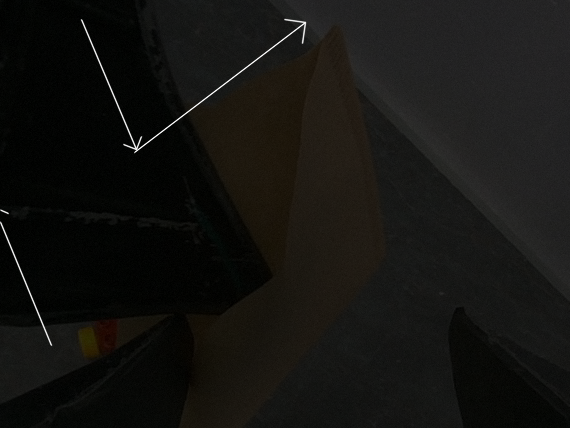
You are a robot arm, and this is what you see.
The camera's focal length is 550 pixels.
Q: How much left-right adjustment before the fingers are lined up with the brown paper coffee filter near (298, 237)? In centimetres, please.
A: 0.6 cm left
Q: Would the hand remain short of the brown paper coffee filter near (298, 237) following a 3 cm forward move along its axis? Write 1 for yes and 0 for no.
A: 0
